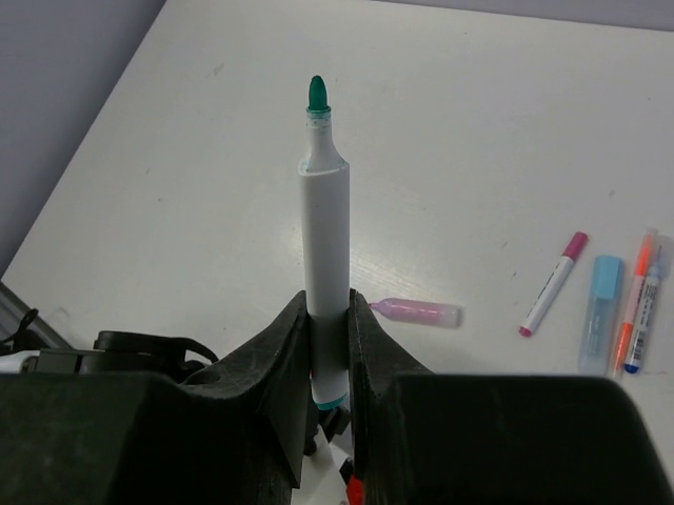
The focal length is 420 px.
What depth does the camera see the smooth white pen at pixel 324,231 at, in inches?
4.3 inches
Estimate the distance between the camera and the point at 627,358. (Unit: inches)
15.1 inches
Estimate how far the smooth white pen at pixel 324,231 lies from the point at 431,298 in the physical scene. (Unit: inches)
15.0 inches
Depth reading at the point at 431,298, in inches?
18.6 inches
From the camera, how far is the point at 219,126, in inches?
26.9 inches
Has the point at 83,195 got more than 70 inches of space between it and the camera? Yes or no?
no
The point at 599,221 is it farther from camera than the point at 365,54? Yes or no?
no
